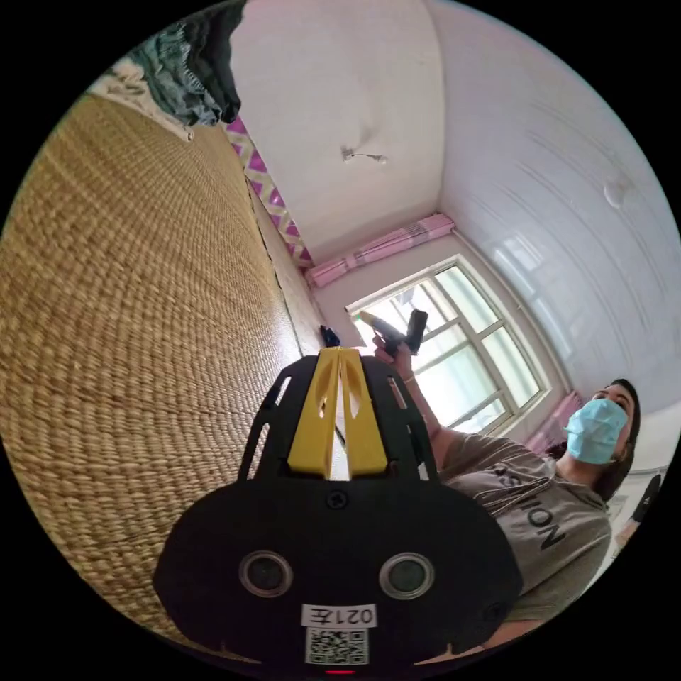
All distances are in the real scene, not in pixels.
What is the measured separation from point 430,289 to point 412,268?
0.49 meters

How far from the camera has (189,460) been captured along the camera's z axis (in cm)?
13.6

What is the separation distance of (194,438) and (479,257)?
13.689ft

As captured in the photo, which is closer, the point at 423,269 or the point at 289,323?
the point at 289,323

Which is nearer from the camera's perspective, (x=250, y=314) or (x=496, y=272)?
(x=250, y=314)

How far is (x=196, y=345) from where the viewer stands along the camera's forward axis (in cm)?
22.7

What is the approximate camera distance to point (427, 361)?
2.88 meters

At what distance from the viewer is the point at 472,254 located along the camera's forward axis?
3002 millimetres

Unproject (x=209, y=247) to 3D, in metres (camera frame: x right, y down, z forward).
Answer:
(-0.302, -0.224, 0.355)

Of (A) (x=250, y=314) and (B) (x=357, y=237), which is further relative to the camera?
(B) (x=357, y=237)

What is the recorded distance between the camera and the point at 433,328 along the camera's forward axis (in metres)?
3.02

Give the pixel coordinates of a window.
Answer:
(468, 347)

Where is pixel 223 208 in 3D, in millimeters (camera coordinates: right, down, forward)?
(-427, -490, 530)

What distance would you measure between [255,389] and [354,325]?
2734 millimetres

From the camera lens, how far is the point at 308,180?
207.9cm

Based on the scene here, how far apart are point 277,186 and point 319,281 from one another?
1627mm

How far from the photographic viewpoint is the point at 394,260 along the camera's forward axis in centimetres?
323.5

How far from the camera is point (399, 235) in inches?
122.57
